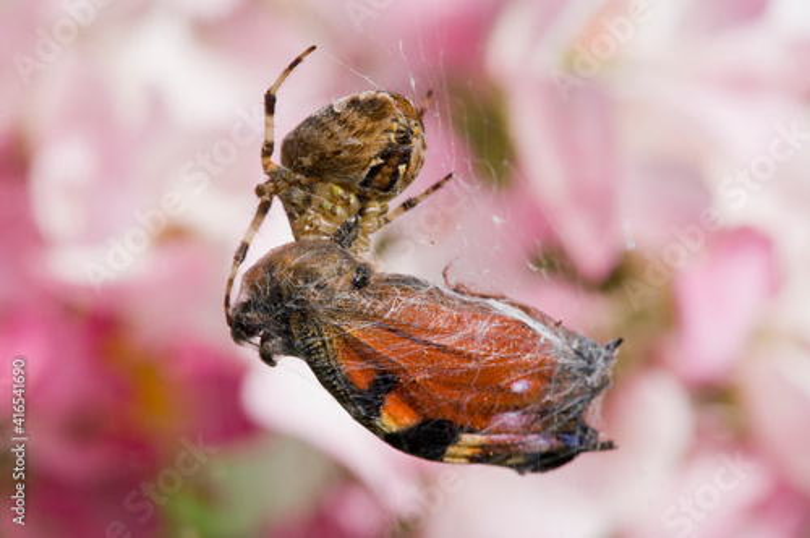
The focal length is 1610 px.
- how far away is the garden spider from the camera in this shot
(Unit: cm)
- The camera is 10.8cm from the garden spider.
- point 511,415 vs point 577,200, which is further away
- Point 577,200 is further away.
- Which one is closer to the lens, point 339,138 or point 582,235, in this image?
- Point 339,138 is closer.
- Judging from the image, how far is point 582,235 from the garden spider seen at 339,169? (Unit: cm)
- Best guess: 5.7cm.
- Between point 577,200 and point 511,415, how far is it? (Unit: cm)
- It comes to 5.7cm.
